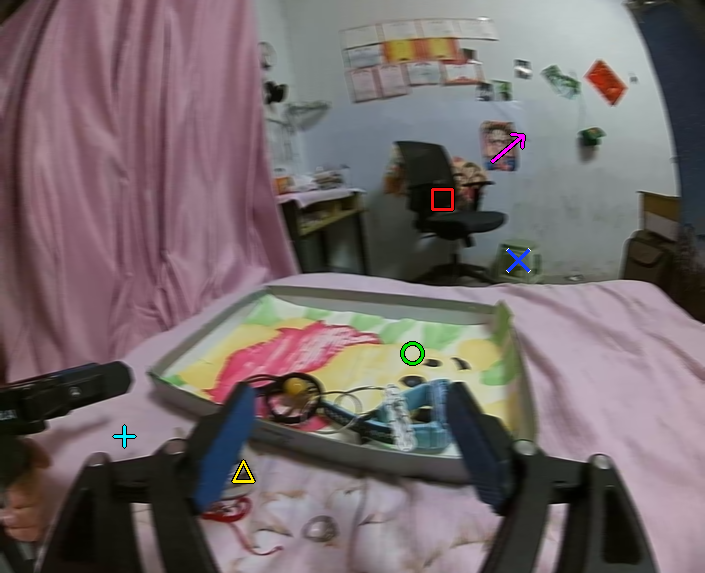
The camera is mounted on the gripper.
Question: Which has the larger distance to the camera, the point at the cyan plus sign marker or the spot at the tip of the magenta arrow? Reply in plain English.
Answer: I'd go with the spot at the tip of the magenta arrow.

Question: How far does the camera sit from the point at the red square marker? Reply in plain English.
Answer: 1734 mm, roughly.

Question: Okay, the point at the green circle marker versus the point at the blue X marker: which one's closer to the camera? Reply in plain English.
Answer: That would be the point at the green circle marker.

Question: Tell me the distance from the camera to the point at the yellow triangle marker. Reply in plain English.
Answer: About 161 mm from the camera.

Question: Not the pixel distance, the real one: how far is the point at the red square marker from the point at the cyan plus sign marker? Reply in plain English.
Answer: 1853 mm

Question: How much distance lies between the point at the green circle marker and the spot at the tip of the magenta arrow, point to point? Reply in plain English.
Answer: Straight line: 2100 mm.

